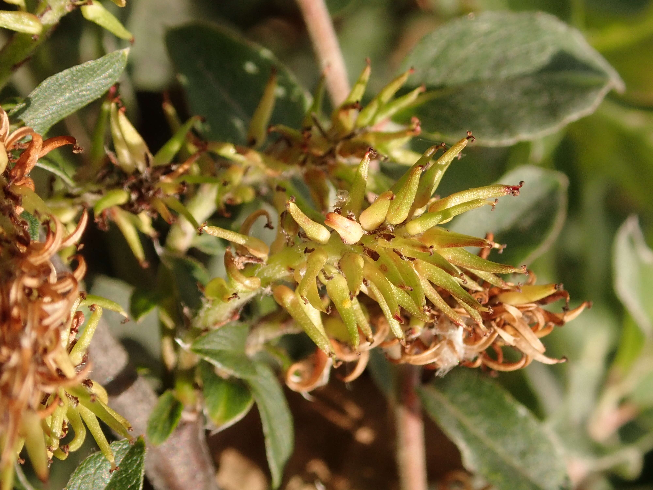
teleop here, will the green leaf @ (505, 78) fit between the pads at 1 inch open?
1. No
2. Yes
2. Yes
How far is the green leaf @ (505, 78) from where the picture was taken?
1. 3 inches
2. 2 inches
1. 3 inches
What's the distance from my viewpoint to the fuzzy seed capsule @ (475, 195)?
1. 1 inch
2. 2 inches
2. 2 inches
